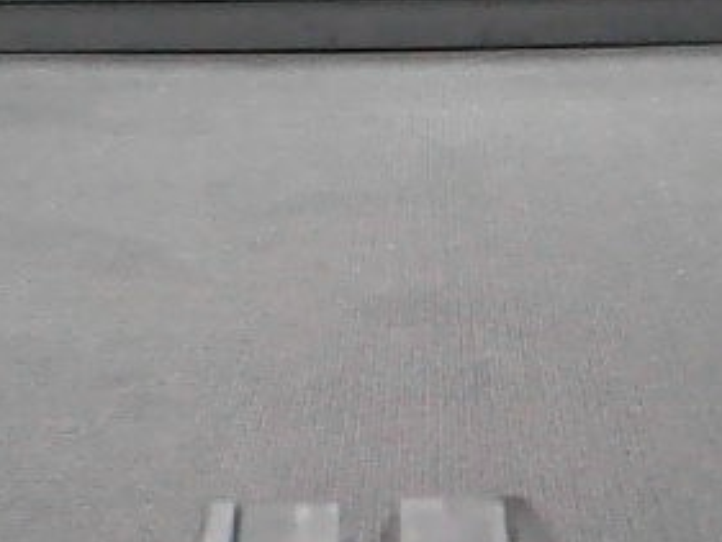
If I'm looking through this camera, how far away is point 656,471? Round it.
About 0.43 m.

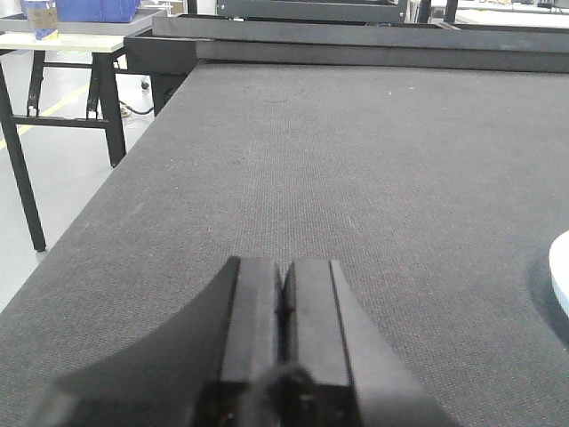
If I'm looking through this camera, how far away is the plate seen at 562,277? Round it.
About 0.28 m.

